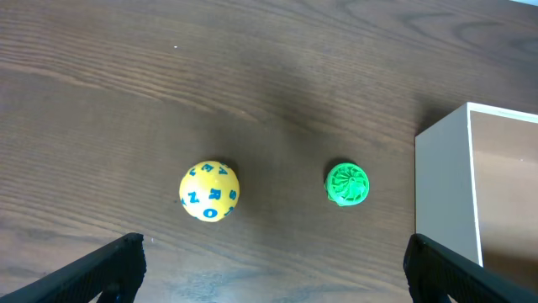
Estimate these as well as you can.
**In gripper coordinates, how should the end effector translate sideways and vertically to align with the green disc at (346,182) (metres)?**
0.090 m to the right, 0.104 m down

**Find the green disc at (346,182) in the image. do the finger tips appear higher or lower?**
lower

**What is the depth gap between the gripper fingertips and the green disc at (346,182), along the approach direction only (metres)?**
0.207 m

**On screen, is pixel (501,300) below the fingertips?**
yes

